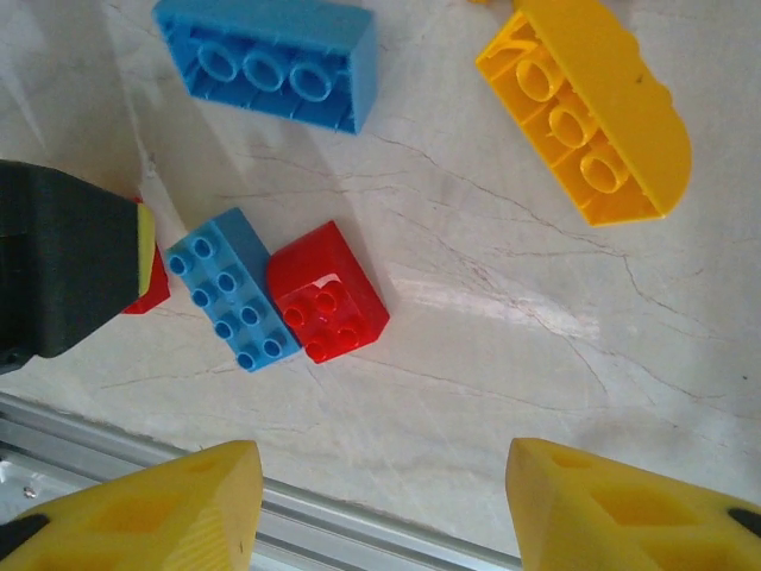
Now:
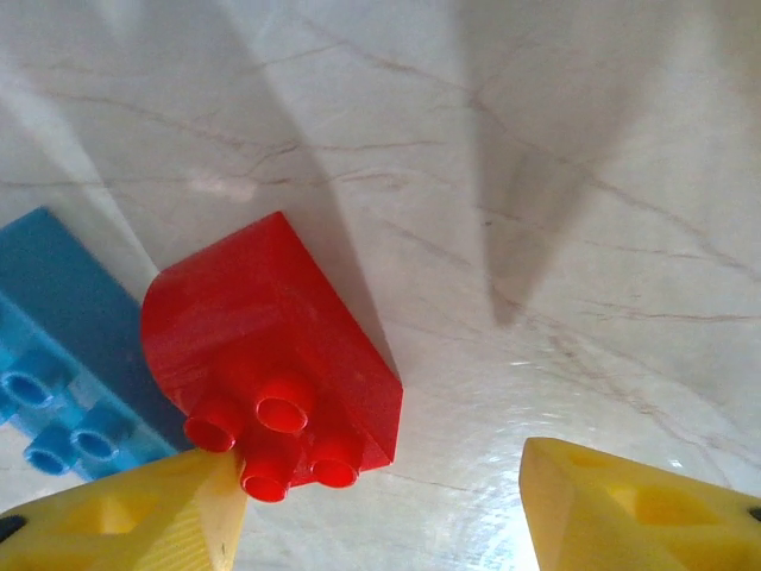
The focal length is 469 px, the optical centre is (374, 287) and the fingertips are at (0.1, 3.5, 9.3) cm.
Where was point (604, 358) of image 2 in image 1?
[501, 280]
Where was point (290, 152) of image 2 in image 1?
[349, 178]
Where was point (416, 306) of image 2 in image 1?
[404, 252]
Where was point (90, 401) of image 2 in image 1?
[252, 294]
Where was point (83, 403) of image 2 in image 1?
[249, 295]
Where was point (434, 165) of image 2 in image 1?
[409, 182]
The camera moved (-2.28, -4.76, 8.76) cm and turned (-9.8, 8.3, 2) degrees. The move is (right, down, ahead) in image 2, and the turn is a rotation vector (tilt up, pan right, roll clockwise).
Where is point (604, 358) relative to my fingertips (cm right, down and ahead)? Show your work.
In image 1: (501, 280)
Lens distortion: small
With the camera's turn undone = (501, 280) rotated by (9.8, -8.3, -2) degrees = (430, 197)
Disparity in x = 430 - 604 = -174 px
Pixels from centre = 430 - 374 = 56 px
Depth = (focal length · move right - pixels from centre · move ahead) / disparity = (469 · (-2.28) - 56 · 8.76) / (-174) = (-1069.32 - 490.56) / (-174) = -1559.88 / (-174) = 9.0 cm
Right of the camera = (x - centre x) · depth / focal length = (604 - 374) · 9.0 / 469 = 4.4 cm
Down from the camera = (y - centre y) · depth / focal length = (358 - 287) · 9.0 / 469 = 1.4 cm
From the fingertips = (right, down, depth) - fingertips = (4.4, 1.4, 9.0) - (0.1, 3.5, 9.3) = (4.3, -2.1, -0.3) cm
Would the fingertips close on that exact spot? no
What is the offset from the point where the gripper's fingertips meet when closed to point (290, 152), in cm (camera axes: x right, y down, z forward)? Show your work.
In image 1: (349, 178)
Lens distortion: small
With the camera's turn undone = (349, 178) rotated by (9.8, -8.3, -2) degrees = (271, 88)
Disparity in y = 88 - 152 = -64 px
Pixels from centre = 88 - 287 = -199 px
Depth = (focal length · move down - pixels from centre · move ahead) / disparity = (469 · (-4.76) - (-199) · 8.76) / (-64) = (-2232.44 - (-1743.24)) / (-64) = -489.2 / (-64) = 7.6 cm
Right of the camera = (x - centre x) · depth / focal length = (290 - 374) · 7.6 / 469 = -1.4 cm
Down from the camera = (y - centre y) · depth / focal length = (152 - 287) · 7.6 / 469 = -2.2 cm
From the fingertips = (right, down, depth) - fingertips = (-1.4, -2.2, 7.6) - (0.1, 3.5, 9.3) = (-1.5, -5.7, -1.7) cm
Would the fingertips close on that exact spot? no
